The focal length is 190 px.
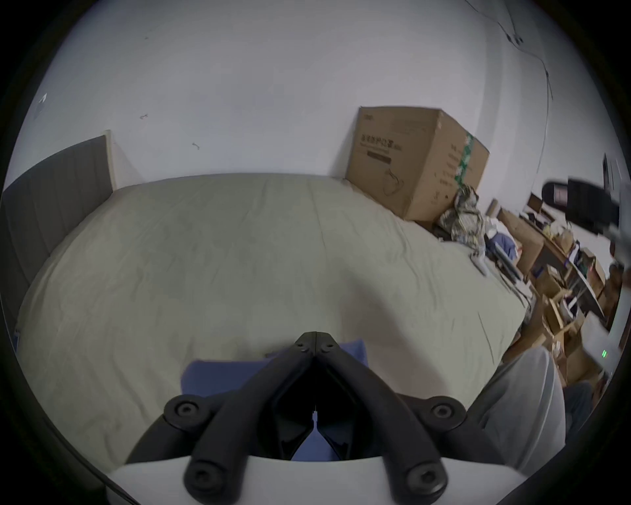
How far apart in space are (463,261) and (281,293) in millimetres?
632

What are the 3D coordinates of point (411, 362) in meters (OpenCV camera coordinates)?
(0.150, 0.172, 0.235)

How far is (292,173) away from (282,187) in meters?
0.334

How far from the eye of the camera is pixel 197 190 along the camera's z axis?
0.643 metres

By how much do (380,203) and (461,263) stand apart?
0.484 meters

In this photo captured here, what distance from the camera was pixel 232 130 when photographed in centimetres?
78.5

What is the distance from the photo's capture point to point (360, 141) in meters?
0.969

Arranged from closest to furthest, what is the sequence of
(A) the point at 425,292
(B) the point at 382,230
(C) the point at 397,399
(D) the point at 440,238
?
(C) the point at 397,399 < (A) the point at 425,292 < (B) the point at 382,230 < (D) the point at 440,238

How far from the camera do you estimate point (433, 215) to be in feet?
2.504

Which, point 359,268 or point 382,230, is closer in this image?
point 359,268

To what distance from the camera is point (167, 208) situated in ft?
1.615

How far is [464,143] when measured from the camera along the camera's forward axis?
1.817ft

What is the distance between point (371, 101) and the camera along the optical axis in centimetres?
87.4

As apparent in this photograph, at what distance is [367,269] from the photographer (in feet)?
1.333

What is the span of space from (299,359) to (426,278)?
445 mm

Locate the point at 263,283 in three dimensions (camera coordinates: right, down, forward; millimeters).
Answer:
(-94, 55, 322)

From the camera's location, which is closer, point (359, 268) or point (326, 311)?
point (326, 311)

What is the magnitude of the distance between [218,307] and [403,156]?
2.783 ft

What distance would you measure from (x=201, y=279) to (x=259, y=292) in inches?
4.56

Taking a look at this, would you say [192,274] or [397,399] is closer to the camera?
[397,399]

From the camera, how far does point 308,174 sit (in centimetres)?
107.7

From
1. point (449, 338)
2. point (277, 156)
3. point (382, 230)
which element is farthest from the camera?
point (277, 156)

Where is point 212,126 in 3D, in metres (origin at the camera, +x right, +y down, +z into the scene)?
(-0.544, -0.666, 0.727)
